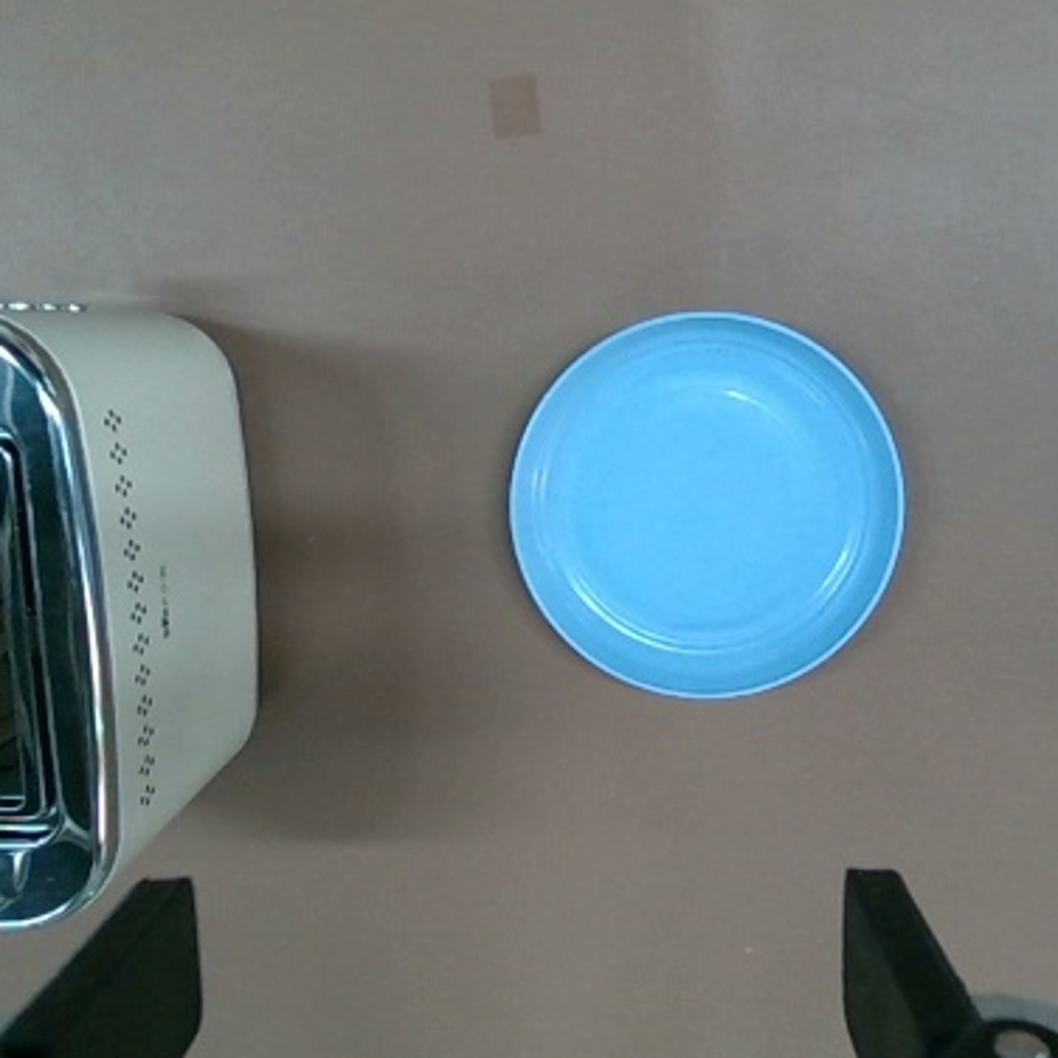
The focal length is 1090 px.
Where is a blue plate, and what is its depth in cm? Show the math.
Pixel: (710, 499)
Edges: (510, 505), (901, 505)
Apparent size = 901 - 510 = 391 px
Physical size: about 19.9 cm
Distance = focal length * physical size / apparent size = 1090 * 19.9 / 391 = 55.5 cm
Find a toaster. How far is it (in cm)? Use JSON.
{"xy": [40, 454], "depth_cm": 40.2}
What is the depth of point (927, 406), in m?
0.564
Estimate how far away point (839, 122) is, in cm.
54.6
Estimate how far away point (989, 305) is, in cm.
55.5
